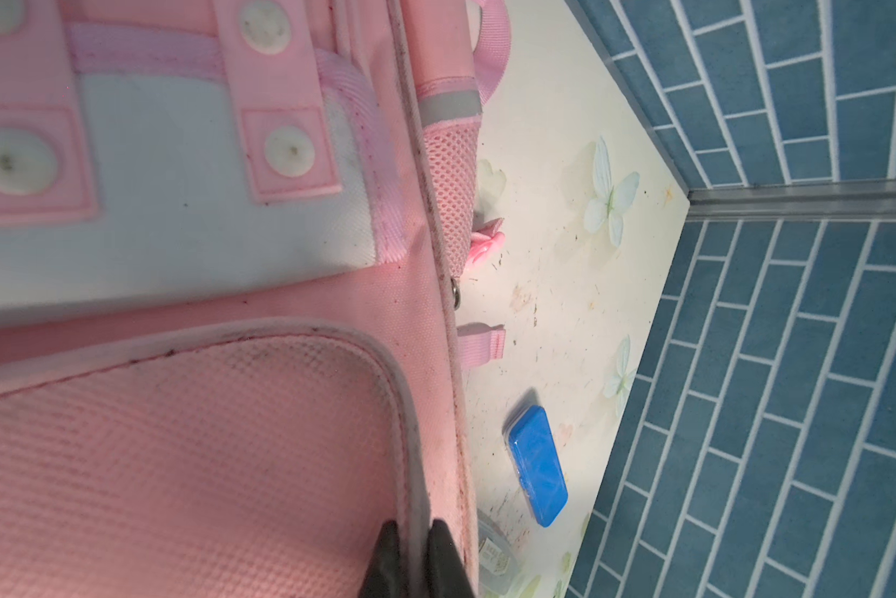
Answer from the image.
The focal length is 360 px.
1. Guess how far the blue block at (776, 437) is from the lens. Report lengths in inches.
That's 17.9 in.
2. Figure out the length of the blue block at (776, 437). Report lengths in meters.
It measures roughly 0.210 m.
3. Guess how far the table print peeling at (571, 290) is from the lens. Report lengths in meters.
The table print peeling at (571, 290) sits about 0.383 m away.
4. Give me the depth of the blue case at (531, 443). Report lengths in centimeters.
Roughly 36.2 cm from the viewpoint.
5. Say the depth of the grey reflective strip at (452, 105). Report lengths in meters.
Depth: 0.191 m.
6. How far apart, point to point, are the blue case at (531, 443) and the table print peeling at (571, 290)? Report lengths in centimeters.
approx 15.3 cm
